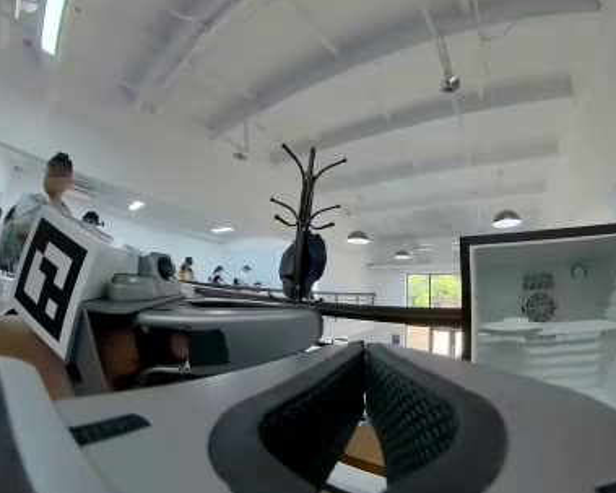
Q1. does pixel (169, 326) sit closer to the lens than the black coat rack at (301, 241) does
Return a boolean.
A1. true

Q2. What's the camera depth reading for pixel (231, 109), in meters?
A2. ~4.58 meters

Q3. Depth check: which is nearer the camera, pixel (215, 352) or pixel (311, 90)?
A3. pixel (215, 352)

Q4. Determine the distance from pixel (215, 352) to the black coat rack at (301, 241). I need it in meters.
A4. ~1.25 meters

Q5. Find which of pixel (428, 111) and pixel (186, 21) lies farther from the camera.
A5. pixel (428, 111)

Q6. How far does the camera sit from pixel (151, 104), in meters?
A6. ~4.39 meters

